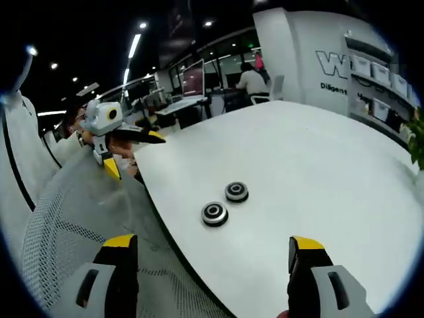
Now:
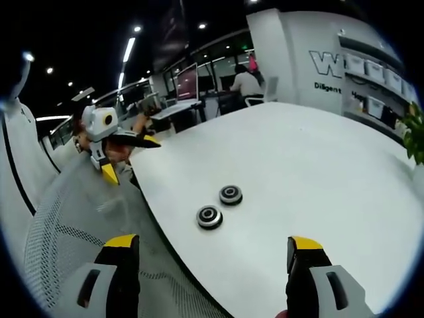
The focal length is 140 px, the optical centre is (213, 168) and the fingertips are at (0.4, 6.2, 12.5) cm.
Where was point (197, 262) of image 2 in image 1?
[201, 259]
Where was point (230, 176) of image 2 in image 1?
[235, 173]
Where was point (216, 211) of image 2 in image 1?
[222, 207]
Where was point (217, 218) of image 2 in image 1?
[222, 215]
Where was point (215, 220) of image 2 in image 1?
[220, 217]
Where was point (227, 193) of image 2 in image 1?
[233, 190]
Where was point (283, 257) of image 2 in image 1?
[286, 257]
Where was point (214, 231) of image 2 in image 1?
[219, 228]
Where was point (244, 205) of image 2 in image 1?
[250, 202]
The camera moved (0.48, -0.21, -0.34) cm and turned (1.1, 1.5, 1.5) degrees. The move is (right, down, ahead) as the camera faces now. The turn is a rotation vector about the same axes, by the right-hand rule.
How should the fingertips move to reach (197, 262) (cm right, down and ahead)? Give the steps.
Match in image 1: (201, 259)
Lens distortion: too large to triangulate
Depth ≈ 17.4 cm
Right of the camera ≈ -2.4 cm
Down from the camera ≈ 13.8 cm
Offset = (right, down, depth) - fingertips = (-2.4, 13.8, 17.4) - (0.4, 6.2, 12.5) = (-2.8, 7.6, 4.9) cm
Between the fingers? no
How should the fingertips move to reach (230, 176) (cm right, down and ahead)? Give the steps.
Match in image 1: (235, 173)
Lens distortion: small
Corrected for the turn = (235, 173) rotated by (-1.1, -1.5, -1.5) degrees = (231, 175)
Parallax in x = 231 - 230 = 1 px, too small to triangulate
Depth ≈ 32.7 cm
Right of the camera ≈ 3.8 cm
Down from the camera ≈ 1.9 cm
Offset = (right, down, depth) - fingertips = (3.8, 1.9, 32.7) - (0.4, 6.2, 12.5) = (3.4, -4.3, 20.2) cm
Between the fingers? no
